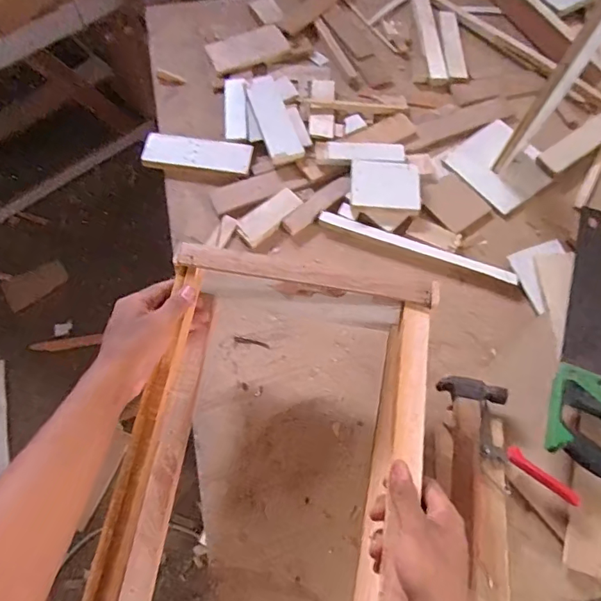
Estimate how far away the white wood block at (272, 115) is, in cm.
89.8
